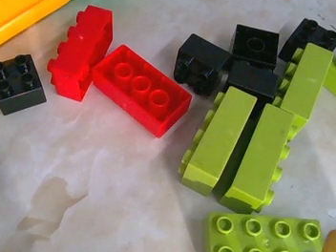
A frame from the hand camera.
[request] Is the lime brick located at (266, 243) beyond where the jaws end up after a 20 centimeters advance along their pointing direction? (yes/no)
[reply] No.
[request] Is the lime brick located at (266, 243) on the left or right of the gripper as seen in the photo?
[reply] Right.
